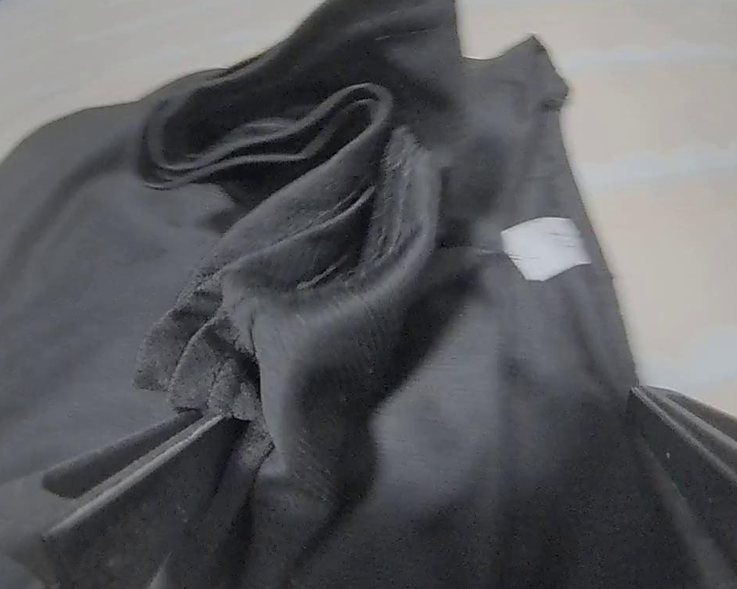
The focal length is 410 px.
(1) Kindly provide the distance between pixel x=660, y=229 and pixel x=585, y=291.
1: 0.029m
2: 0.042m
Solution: 2: 0.042m
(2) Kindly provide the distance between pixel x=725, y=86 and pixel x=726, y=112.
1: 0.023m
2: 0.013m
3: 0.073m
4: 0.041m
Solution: 1: 0.023m
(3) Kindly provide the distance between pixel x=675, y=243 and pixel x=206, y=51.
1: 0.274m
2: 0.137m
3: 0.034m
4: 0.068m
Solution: 1: 0.274m
